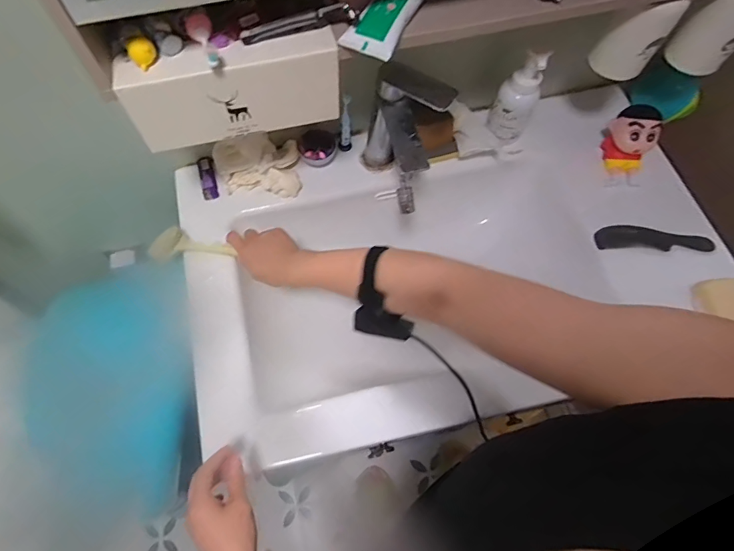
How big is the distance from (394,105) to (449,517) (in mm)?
545

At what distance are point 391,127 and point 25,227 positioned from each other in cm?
69.2

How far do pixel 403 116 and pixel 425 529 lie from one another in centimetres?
53.1

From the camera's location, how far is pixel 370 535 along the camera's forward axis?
125.4cm

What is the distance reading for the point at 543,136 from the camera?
2.515ft

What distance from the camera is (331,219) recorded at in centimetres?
78.1

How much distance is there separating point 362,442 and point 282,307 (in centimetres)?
24.1

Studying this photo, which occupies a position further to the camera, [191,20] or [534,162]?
[534,162]

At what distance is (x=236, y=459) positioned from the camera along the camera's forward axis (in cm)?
46.8

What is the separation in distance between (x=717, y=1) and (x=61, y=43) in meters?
0.782

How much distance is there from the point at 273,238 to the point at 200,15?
28.1cm

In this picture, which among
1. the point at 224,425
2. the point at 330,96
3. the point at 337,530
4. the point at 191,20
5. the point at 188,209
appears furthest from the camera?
the point at 337,530

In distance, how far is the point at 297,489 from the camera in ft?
4.304

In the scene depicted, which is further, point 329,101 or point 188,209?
point 188,209

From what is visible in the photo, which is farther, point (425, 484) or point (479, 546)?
point (425, 484)

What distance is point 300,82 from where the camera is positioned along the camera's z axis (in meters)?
0.484

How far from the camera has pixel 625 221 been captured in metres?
0.744

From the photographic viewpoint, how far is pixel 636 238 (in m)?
0.700

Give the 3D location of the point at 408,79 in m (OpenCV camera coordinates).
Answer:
(0.052, -0.255, 0.575)

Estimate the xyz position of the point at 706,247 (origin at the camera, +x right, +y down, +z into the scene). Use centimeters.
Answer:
(49.5, -4.1, 68.8)

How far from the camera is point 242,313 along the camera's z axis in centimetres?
63.0

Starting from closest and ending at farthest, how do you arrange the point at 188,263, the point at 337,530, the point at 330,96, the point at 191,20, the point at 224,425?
the point at 191,20
the point at 330,96
the point at 224,425
the point at 188,263
the point at 337,530

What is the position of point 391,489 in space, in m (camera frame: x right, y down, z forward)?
(0.068, 0.630, 1.300)
